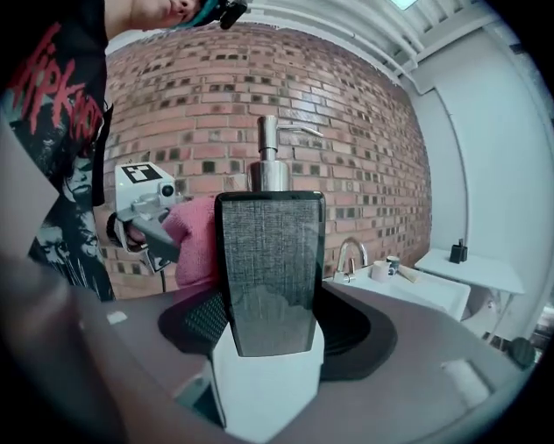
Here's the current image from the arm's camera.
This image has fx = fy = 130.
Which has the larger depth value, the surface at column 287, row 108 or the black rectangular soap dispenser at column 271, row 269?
surface at column 287, row 108
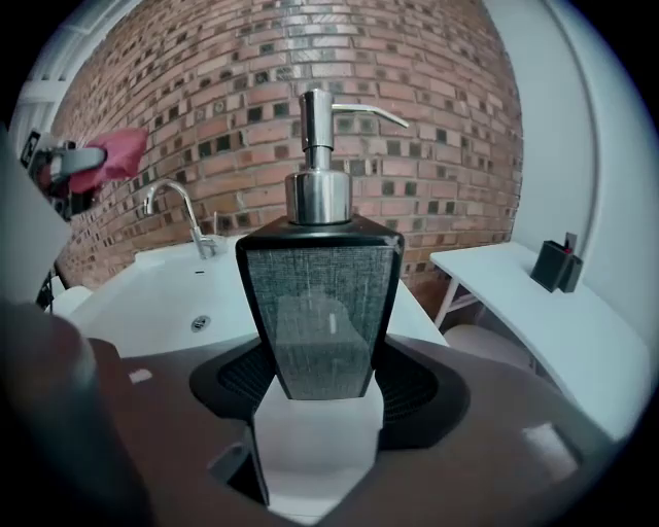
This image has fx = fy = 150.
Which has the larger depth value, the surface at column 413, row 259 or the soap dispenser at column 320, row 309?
surface at column 413, row 259
